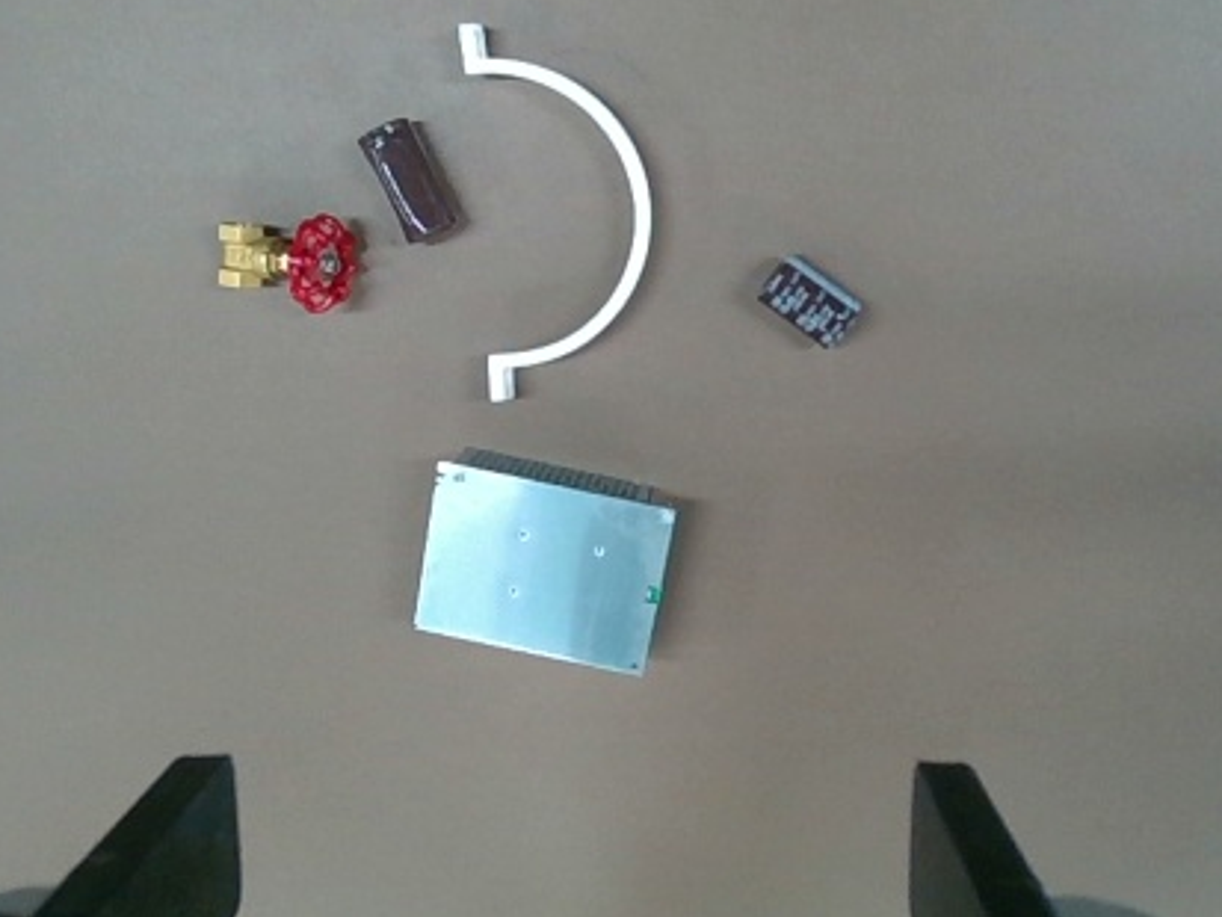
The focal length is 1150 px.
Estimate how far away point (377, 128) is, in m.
0.603
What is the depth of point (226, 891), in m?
0.149
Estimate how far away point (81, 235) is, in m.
0.647
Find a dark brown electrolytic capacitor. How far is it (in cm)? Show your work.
Location: (409, 173)
Edge pixels: (384, 124), (439, 239)
Span in pixels = sqrt((439 - 384)^2 + (239 - 124)^2) = 127 px
Physical span: about 6.6 cm
Depth = focal length * physical span / span in pixels = 1150 * 6.6 / 127 = 59.8 cm
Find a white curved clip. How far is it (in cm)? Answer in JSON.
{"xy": [480, 66], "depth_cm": 59.1}
